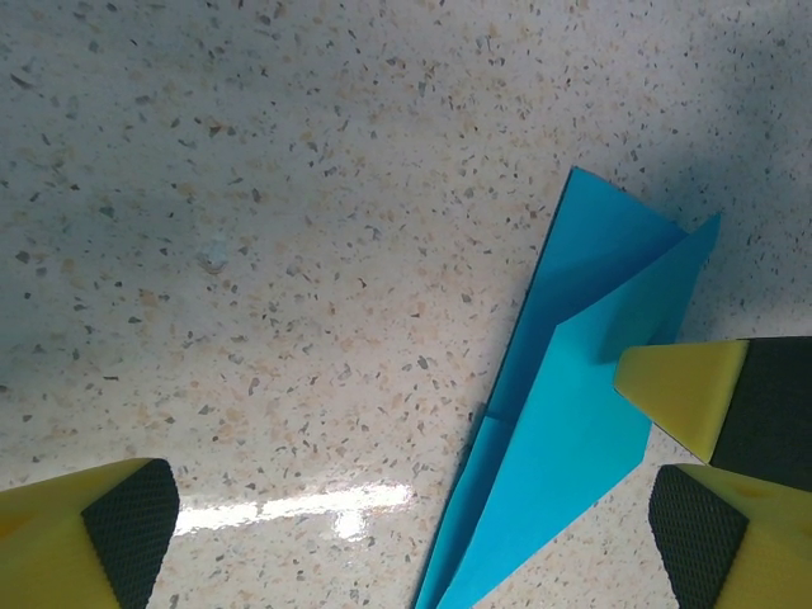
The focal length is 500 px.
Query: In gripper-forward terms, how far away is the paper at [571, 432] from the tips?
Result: 0.078 meters
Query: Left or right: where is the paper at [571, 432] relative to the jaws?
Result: right
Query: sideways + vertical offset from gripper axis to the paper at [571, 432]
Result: 0.060 meters to the right, then 0.056 meters down
